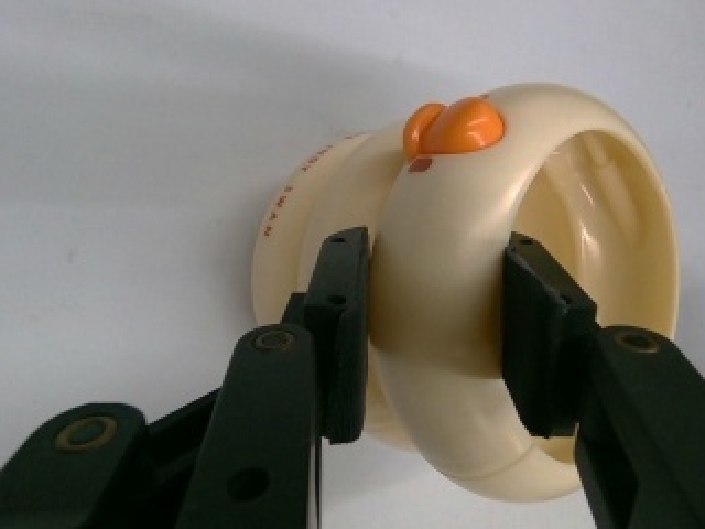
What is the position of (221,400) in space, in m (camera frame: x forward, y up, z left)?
(0.062, -0.017, 0.016)

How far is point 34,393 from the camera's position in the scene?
148 millimetres

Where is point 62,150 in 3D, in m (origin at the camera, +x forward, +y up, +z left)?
(0.150, 0.034, 0.087)

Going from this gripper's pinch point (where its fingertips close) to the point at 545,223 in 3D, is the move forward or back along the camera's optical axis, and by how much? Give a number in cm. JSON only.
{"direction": "forward", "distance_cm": 5.5}

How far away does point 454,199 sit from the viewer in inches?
3.66

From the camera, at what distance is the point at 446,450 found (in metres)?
0.10

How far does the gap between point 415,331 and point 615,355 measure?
3.8 cm

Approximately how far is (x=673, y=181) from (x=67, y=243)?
391mm

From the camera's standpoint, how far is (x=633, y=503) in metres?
0.06

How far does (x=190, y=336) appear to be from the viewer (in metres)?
0.17

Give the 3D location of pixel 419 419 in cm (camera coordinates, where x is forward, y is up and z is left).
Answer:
(10.0, -3.3, -1.4)

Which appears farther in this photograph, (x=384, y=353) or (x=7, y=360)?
(x=7, y=360)

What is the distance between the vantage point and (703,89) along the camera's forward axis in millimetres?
371

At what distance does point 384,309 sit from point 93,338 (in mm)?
106

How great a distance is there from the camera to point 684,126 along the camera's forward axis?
0.35m

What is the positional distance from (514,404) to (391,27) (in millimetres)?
180

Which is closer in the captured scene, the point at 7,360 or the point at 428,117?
the point at 428,117

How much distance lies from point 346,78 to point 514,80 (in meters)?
0.11

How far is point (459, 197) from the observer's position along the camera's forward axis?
0.305 ft

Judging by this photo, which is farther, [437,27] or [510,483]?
[437,27]

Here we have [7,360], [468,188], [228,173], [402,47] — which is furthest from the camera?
[402,47]

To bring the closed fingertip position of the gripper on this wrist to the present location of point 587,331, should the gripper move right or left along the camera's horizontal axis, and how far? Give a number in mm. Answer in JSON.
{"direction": "right", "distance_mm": 18}

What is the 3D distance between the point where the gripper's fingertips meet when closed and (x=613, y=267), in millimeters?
94

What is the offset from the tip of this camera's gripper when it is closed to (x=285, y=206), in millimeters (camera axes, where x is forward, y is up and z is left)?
(45, 25, 42)

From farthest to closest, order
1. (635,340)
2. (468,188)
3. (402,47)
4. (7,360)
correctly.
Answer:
(402,47), (7,360), (468,188), (635,340)

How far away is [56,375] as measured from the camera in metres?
0.15

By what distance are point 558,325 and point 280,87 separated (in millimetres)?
148
